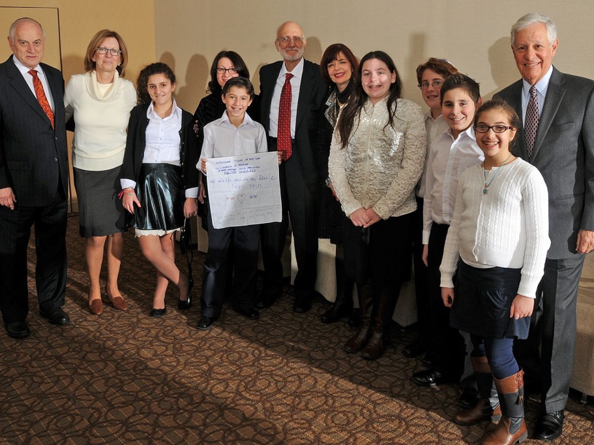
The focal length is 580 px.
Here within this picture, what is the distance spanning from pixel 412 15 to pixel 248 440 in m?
2.64

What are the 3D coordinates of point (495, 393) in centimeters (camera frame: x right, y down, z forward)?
(83, 71, 244)

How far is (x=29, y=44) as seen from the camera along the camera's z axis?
3.06m

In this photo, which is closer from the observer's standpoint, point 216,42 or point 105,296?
point 105,296

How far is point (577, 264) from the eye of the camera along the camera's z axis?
2.34 m

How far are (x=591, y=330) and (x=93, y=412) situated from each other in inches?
87.0

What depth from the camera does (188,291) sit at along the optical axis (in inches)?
143

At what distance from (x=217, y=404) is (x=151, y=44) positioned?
4994mm

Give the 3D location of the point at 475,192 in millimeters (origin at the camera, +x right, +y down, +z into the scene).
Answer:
(670, -113, 2188)

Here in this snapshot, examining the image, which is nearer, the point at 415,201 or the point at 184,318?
the point at 415,201

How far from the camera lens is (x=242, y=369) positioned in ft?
9.51

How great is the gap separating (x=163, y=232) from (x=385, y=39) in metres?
1.87

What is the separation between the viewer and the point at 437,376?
9.00 ft

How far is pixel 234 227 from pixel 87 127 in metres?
1.03

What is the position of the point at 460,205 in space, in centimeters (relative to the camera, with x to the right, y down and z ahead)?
(64, -7, 229)

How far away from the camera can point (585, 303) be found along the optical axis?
2580 mm

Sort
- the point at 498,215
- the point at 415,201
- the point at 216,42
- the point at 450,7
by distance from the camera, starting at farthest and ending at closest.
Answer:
the point at 216,42, the point at 450,7, the point at 415,201, the point at 498,215

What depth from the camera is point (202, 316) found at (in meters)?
3.39

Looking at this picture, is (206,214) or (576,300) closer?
(576,300)

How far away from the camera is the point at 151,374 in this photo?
2.86m

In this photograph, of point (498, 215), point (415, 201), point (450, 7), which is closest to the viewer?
point (498, 215)

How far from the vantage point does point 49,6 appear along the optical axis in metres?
5.99

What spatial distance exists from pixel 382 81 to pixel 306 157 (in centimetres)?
80
